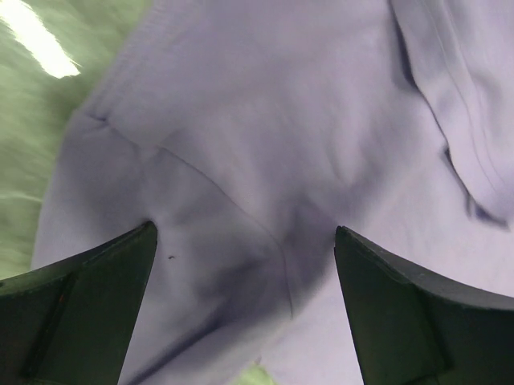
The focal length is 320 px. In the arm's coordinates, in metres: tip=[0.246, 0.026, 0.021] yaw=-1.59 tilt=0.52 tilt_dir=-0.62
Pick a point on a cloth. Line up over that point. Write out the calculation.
Cloth: at (250, 126)
Where the gripper would land: (236, 217)
Offset right in the picture ≈ 0.008 m
Offset up in the picture ≈ 0.047 m
Picture right, in the arm's axes = (cos(yaw), sin(yaw)) = (cos(-1.59), sin(-1.59)) = (-0.019, -1.000)
Picture up, in the arm's axes = (-sin(yaw), cos(yaw)) = (1.000, -0.019)
Move = offset right × picture right + offset up × picture up = 0.008 × (-0.019, -1.000) + 0.047 × (1.000, -0.019) = (0.047, -0.009) m
New position = tip + move = (0.246, 0.026) + (0.047, -0.009) = (0.293, 0.017) m
Length of the move = √(0.047² + (-0.009)²) = 0.048 m
Lined up before moving (within 0.02 m)? 0.048 ≥ 0.02, so no
